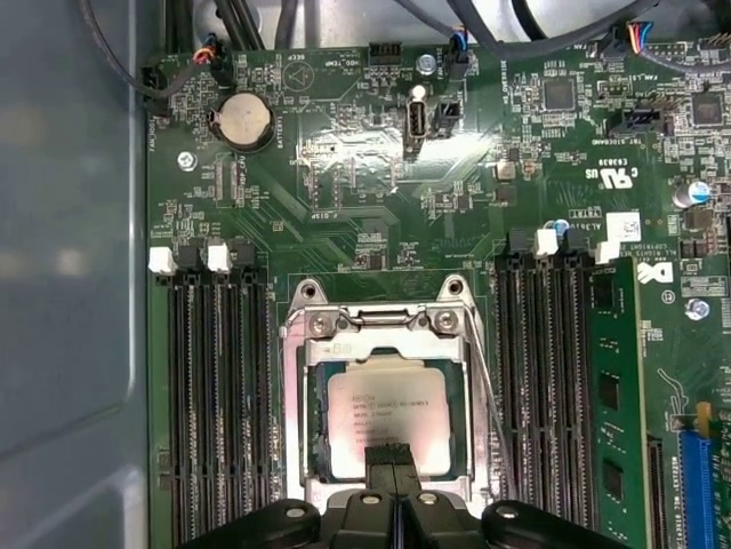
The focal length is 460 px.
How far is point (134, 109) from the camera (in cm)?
17.1
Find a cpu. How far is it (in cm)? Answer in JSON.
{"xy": [388, 400], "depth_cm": 16.4}
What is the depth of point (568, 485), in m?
0.17
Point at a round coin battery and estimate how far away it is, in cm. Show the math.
Location: (242, 118)
Edges: (222, 100), (266, 144)
Apparent size = √((266 - 222)² + (144 - 100)²) = 62 px
Actual size ≈ 2.3 cm
Distance = focal length · actual size / apparent size = 460 · 2.3 / 62 = 17.1 cm
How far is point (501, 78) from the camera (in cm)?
17.7
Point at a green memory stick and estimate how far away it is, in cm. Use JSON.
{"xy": [613, 390], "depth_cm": 15.1}
